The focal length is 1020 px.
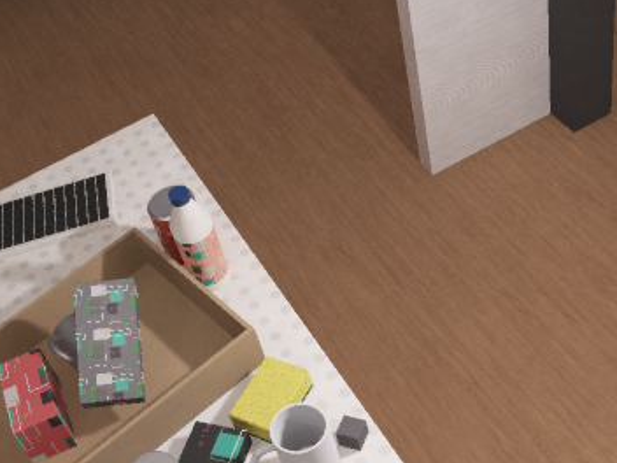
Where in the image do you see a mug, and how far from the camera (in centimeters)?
[298,435], 129.1 centimeters

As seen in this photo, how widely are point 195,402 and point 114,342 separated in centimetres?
13.6

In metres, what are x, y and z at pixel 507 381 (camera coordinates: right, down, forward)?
(0.402, 0.306, 2.126)

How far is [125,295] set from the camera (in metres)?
1.39

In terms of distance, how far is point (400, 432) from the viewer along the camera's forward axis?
2.09 m

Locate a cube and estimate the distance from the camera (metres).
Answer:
(351, 432), 1.285 metres

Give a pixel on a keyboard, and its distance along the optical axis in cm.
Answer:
(16, 227), 169.3 cm

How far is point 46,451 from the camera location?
136.2 cm

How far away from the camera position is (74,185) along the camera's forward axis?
1743 mm

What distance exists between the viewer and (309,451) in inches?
47.20

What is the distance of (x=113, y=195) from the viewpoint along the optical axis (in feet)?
5.60

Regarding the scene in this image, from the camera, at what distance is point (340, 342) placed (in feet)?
7.45

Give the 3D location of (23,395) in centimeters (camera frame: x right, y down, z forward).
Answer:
(-38.8, 22.3, 135.6)

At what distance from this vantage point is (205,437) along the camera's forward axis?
131.7 cm
